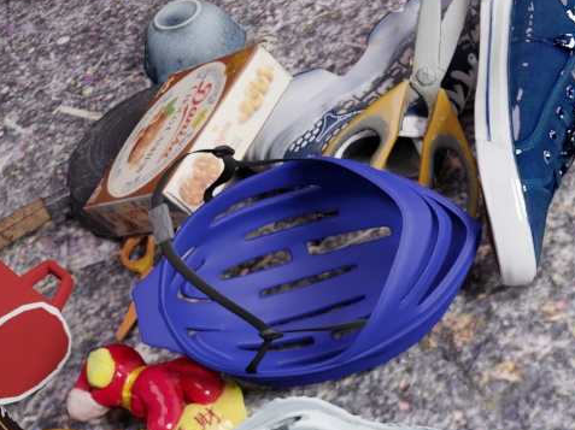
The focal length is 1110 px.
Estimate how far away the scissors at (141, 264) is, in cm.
90.0
